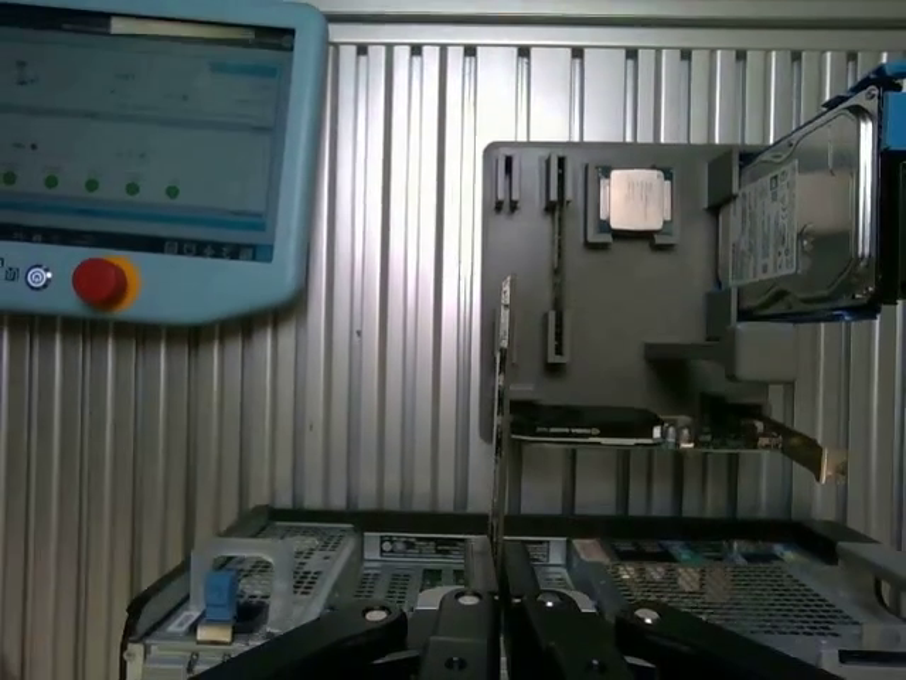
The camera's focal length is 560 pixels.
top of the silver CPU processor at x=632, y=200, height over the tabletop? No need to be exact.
2 cm.
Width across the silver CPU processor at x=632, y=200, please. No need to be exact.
5 cm.
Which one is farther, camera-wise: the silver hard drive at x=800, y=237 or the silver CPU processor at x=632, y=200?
The silver CPU processor.
